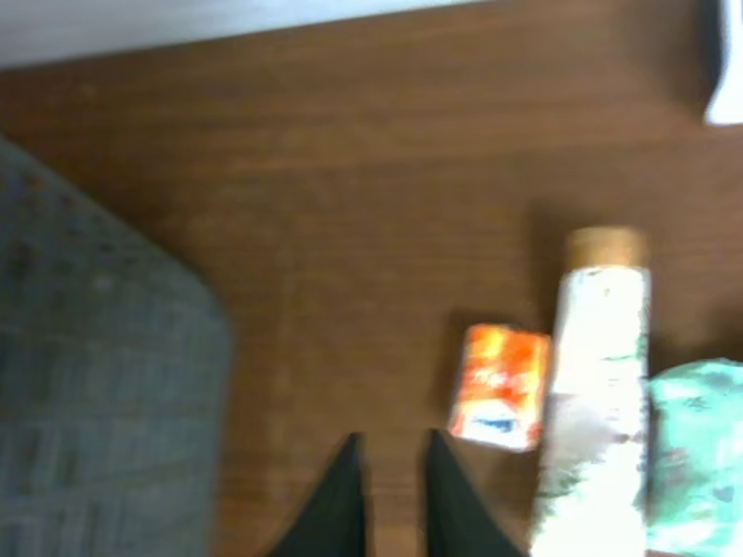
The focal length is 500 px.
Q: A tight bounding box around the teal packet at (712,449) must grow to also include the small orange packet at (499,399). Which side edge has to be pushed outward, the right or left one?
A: left
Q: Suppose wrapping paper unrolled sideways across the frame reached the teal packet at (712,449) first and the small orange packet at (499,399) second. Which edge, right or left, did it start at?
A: right
